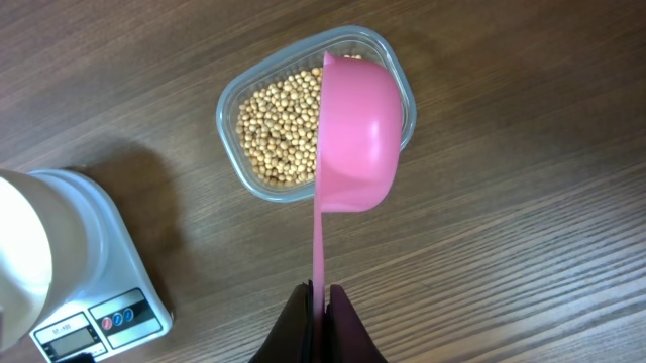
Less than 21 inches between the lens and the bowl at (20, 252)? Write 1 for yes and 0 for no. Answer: 1
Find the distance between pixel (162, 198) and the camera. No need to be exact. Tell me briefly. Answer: Depth: 14 inches.
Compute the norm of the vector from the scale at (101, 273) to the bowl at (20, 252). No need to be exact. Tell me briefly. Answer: approx 3 inches
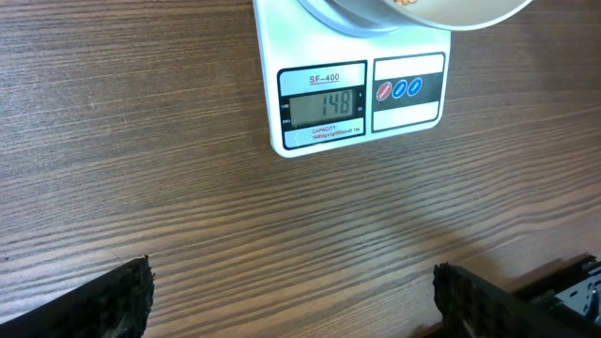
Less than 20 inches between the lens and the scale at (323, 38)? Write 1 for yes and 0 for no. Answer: 1
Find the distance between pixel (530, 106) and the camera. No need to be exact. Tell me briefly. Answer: Depth: 13 inches.
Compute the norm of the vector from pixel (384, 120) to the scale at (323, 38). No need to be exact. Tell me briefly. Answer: approx 3 inches
